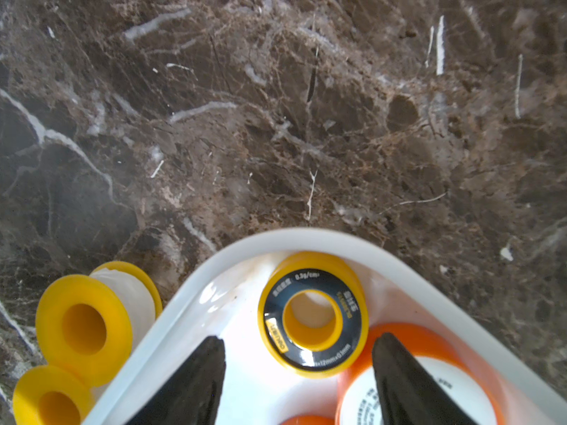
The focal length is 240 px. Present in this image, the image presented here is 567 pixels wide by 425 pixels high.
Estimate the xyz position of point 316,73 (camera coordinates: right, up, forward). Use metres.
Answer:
(0.018, 0.069, 0.126)

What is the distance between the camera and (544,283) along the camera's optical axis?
11.3 centimetres

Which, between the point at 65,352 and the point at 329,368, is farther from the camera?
the point at 65,352

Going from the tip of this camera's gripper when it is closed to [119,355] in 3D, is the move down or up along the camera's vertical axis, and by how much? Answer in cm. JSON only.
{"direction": "down", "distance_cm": 2.1}

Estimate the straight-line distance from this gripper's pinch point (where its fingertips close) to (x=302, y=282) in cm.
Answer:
2.7

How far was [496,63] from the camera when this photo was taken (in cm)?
11.0

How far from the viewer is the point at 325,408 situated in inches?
5.36

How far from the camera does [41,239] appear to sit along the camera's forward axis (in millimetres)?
167

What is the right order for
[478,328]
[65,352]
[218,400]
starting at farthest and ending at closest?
1. [65,352]
2. [218,400]
3. [478,328]

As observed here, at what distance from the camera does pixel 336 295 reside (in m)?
0.113

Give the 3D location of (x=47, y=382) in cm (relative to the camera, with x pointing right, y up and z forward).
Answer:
(-12.9, -8.7, 14.0)

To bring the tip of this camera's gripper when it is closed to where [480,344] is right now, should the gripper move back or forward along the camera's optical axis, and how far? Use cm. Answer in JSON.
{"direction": "back", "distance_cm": 3.4}

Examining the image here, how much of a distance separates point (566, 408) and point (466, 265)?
69 millimetres

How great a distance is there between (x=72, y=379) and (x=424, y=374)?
0.173 meters

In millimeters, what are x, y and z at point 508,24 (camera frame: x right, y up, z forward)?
(109, 85, 108)

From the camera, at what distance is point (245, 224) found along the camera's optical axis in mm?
140

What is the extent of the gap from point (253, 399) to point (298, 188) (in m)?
0.120

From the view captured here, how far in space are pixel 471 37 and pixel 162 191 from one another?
0.183 metres

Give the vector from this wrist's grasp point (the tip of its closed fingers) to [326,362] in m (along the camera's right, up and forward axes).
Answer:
(0.014, -0.018, 0.020)

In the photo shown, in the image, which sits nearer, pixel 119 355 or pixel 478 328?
pixel 478 328

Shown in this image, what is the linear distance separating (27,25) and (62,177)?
89mm

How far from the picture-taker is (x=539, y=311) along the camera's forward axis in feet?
0.373

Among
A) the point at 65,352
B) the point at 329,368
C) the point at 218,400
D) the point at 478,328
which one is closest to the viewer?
the point at 478,328

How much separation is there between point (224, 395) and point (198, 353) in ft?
0.292

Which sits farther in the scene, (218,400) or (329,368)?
(329,368)

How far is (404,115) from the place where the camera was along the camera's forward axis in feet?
0.392

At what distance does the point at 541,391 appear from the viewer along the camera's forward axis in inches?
2.31
